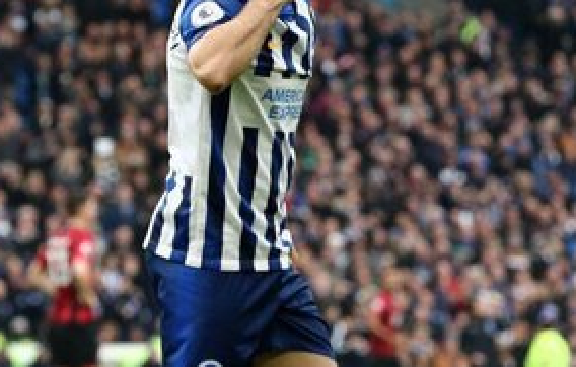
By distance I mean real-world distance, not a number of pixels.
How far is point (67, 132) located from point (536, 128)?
29.4 feet

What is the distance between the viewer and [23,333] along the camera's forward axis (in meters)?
34.9

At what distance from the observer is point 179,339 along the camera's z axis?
8.40 m

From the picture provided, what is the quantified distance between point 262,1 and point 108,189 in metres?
30.0

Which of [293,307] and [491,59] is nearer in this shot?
[293,307]

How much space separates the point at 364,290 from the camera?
37866mm

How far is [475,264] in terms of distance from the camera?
1596 inches

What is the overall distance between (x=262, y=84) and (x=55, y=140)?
101 ft

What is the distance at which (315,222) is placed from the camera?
39.8 meters

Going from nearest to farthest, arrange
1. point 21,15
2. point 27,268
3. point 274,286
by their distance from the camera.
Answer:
point 274,286 < point 27,268 < point 21,15

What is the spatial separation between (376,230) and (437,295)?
152 centimetres

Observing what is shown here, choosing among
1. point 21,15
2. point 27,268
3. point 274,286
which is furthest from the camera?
point 21,15

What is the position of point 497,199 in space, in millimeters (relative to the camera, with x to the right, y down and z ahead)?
(2984, 231, 42097)

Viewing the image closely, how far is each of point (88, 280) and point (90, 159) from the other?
15356 mm

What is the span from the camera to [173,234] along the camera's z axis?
8449 mm

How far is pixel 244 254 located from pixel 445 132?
115 ft

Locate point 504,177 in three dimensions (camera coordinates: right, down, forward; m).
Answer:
(3.20, -0.09, 43.86)

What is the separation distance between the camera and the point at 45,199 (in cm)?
3779

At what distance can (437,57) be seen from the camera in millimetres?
45165

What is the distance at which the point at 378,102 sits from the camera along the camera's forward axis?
144 ft

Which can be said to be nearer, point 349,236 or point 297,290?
point 297,290

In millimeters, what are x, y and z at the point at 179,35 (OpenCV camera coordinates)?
(-308, -420, 8406)

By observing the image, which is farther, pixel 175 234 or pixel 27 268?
pixel 27 268
